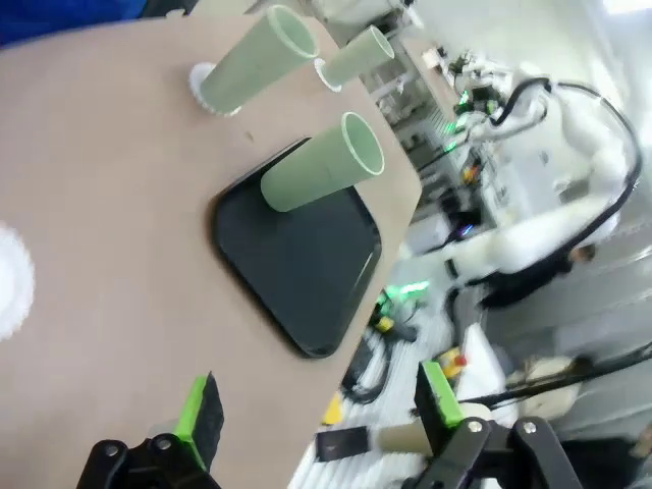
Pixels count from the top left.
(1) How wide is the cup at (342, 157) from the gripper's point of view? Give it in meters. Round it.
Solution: about 0.07 meters
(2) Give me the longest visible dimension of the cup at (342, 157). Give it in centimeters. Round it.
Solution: about 17 centimeters
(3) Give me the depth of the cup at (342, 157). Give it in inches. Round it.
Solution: about 16 inches
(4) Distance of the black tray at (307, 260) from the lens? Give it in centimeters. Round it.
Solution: about 54 centimeters
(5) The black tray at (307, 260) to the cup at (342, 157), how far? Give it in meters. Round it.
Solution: about 0.18 meters
